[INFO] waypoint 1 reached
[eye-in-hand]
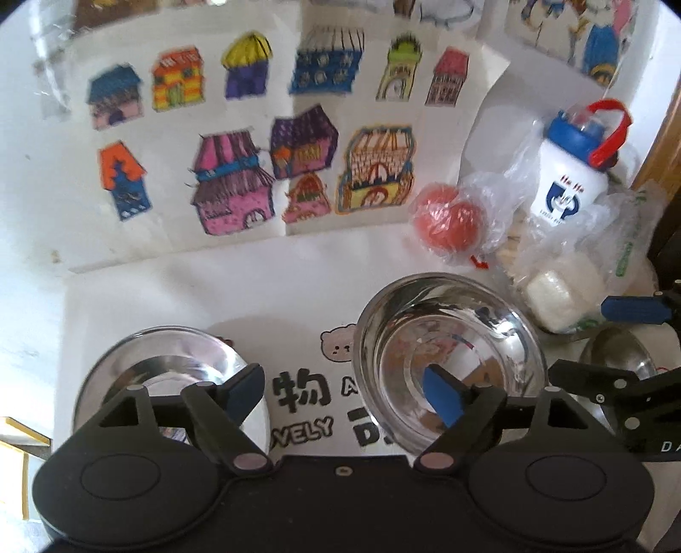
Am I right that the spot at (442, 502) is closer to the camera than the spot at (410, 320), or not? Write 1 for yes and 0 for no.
1
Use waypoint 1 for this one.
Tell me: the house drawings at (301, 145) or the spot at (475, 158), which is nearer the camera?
the house drawings at (301, 145)
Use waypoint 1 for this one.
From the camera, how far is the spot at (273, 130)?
about 23.9 centimeters
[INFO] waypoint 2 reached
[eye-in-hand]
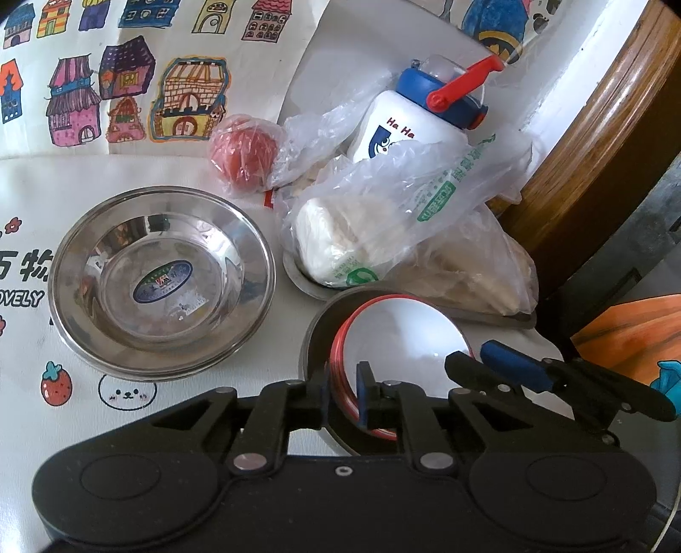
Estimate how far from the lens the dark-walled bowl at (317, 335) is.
about 18.2 centimeters
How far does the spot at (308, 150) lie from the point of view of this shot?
about 28.6 centimeters
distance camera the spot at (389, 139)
about 27.9 centimeters
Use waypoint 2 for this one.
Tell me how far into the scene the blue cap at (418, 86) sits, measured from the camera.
about 25.6 centimeters
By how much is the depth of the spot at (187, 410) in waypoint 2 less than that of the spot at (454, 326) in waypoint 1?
19.2 centimeters
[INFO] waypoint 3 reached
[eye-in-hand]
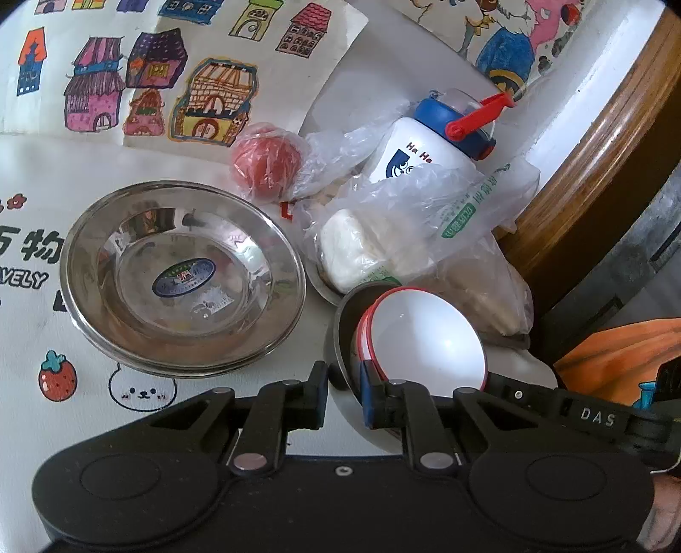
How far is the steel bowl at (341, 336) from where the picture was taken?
about 17.9 centimeters
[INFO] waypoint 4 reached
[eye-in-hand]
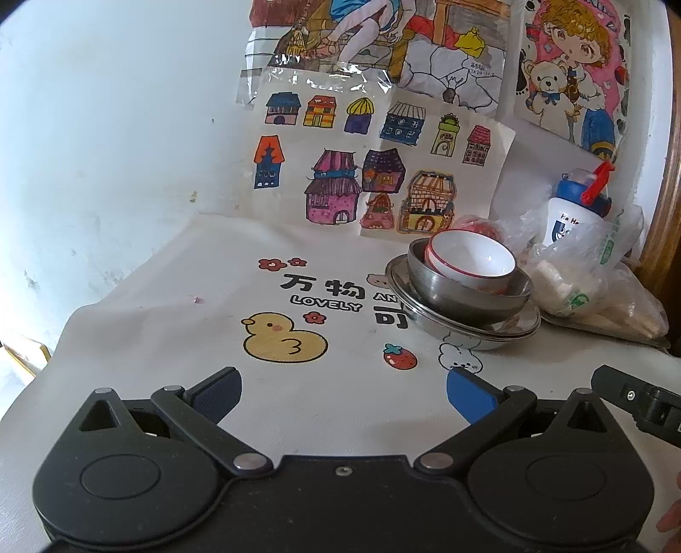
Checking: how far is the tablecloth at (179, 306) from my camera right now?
about 25.5 centimeters
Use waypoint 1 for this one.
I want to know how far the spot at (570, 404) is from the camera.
about 7.4 centimeters
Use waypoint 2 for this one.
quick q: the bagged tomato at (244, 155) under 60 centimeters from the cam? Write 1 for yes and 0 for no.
1
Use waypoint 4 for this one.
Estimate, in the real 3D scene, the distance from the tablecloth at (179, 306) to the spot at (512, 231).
about 43.2 centimeters
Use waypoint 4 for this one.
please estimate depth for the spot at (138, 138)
about 40.0 centimeters
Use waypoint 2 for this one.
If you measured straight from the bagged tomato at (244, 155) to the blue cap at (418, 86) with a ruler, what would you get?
about 17.9 centimeters
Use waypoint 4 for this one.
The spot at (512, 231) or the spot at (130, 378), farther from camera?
the spot at (512, 231)
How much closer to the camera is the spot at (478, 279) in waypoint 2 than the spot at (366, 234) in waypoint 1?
6.9 centimeters
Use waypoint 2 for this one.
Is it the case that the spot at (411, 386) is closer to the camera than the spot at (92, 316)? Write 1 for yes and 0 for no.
1
